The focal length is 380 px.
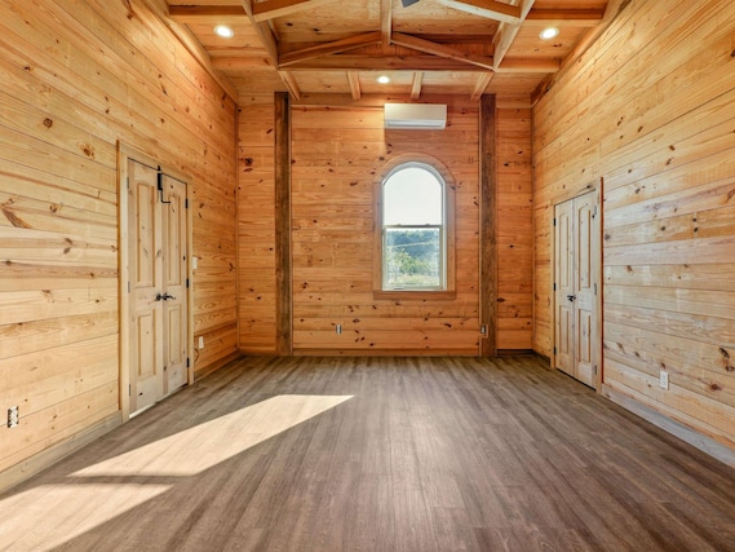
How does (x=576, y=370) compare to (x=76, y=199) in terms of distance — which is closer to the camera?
(x=76, y=199)

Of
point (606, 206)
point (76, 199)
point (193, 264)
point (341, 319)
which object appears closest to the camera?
point (76, 199)

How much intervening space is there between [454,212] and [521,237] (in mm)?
1003

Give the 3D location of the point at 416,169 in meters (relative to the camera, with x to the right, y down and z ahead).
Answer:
(0.71, -1.50, 5.40)

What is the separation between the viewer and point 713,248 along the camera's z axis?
229cm

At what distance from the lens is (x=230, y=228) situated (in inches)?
204

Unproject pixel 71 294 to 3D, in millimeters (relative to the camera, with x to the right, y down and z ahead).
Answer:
(-1910, 118, 2587)

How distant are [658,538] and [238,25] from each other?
16.1ft

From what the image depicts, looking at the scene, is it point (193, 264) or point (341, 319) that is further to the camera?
point (341, 319)

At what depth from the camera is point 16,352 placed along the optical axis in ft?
7.27

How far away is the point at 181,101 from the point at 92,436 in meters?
3.13

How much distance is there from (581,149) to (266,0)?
3.39m

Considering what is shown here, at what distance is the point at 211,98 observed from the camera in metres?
4.63

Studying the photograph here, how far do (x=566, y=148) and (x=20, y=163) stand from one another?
473cm

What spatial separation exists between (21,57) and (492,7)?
3419 mm

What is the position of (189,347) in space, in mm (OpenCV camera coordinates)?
(-1870, 751, 4147)

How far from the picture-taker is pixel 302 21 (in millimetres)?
3995

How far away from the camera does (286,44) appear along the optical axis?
4389mm

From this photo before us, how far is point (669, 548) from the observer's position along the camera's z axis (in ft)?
5.06

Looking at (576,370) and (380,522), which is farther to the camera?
(576,370)

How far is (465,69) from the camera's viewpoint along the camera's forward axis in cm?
442

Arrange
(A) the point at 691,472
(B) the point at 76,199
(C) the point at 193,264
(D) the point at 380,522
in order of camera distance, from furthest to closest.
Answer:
(C) the point at 193,264 → (B) the point at 76,199 → (A) the point at 691,472 → (D) the point at 380,522

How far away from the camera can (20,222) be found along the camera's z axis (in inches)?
88.1
